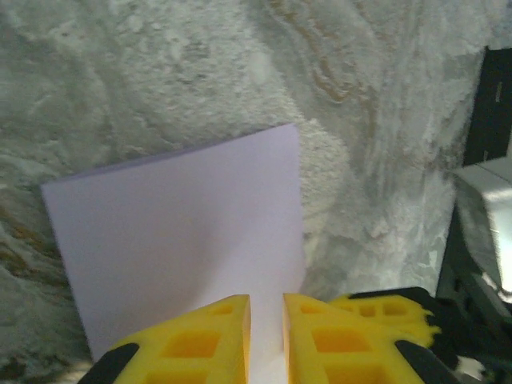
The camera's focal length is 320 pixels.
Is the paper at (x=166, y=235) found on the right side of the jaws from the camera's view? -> No
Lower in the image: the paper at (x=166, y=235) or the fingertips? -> The fingertips
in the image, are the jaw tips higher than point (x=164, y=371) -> Yes
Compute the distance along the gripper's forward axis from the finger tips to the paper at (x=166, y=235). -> 12 millimetres
